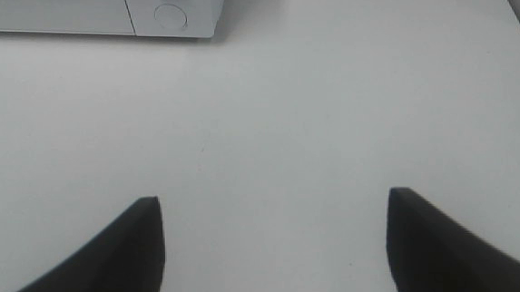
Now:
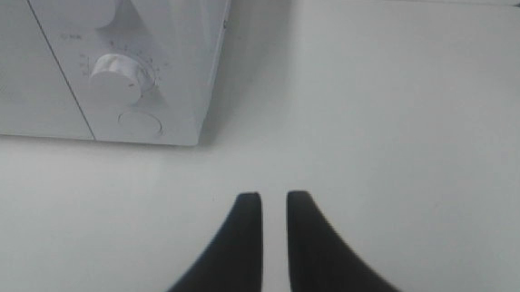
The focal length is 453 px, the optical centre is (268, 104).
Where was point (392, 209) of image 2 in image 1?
[361, 78]
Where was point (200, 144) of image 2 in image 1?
[214, 41]
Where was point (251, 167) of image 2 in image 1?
[254, 56]
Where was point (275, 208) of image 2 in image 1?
[273, 79]
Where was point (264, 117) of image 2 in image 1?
[263, 25]
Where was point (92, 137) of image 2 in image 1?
[133, 32]
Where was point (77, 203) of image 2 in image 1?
[124, 79]
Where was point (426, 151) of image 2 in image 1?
[389, 44]
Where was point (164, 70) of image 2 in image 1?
out of view
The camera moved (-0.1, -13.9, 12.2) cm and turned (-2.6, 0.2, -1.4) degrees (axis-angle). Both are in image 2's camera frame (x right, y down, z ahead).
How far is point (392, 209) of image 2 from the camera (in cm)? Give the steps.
Same point in image 1: (361, 78)
Lens distortion: small
Corrected for the turn = (361, 78) rotated by (2.6, -0.2, 1.4) degrees = (361, 60)
Parallax in y = 60 - 209 = -149 px
Pixels from centre = 60 - 104 = -44 px
Depth = (focal length * move down - pixels from centre * move ahead) / parallax = (453 * (-13.9) - (-44) * 12.2) / (-149) = (-6296.7 - (-536.8)) / (-149) = -5759.9 / (-149) = 38.7 cm
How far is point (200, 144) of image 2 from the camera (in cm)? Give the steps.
Same point in image 1: (214, 41)
Lens distortion: small
Corrected for the turn = (214, 41) rotated by (2.6, -0.2, 1.4) degrees = (214, 19)
Parallax in y = 19 - 144 = -125 px
Pixels from centre = 19 - 104 = -85 px
Depth = (focal length * move down - pixels from centre * move ahead) / parallax = (453 * (-13.9) - (-85) * 12.2) / (-125) = (-6296.7 - (-1037)) / (-125) = -5259.7 / (-125) = 42.1 cm
